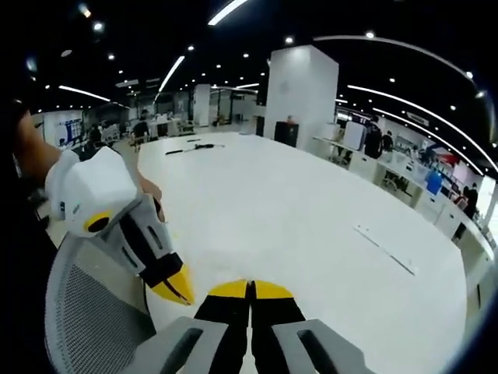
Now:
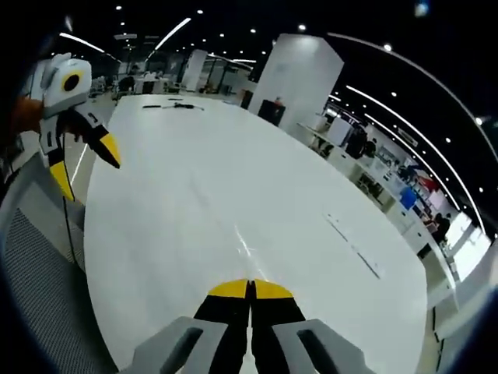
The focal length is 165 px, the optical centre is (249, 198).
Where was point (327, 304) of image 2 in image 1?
[364, 308]
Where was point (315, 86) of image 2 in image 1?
[319, 95]
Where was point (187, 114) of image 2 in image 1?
[209, 155]
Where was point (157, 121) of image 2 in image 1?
[183, 167]
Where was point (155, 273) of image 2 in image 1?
hidden
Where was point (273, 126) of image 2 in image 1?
[290, 147]
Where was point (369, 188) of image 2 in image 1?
[397, 183]
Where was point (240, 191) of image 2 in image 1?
[273, 222]
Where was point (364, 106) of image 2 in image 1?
[370, 101]
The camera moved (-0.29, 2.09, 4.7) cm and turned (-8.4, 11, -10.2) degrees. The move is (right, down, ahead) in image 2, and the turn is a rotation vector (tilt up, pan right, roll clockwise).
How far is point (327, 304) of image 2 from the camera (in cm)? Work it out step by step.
In image 1: (364, 308)
Lens distortion: too large to triangulate
Estimated depth ~ 24.5 cm
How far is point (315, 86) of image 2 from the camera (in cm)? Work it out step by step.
In image 1: (319, 95)
Lens distortion: too large to triangulate
Estimated depth ~ 217.8 cm
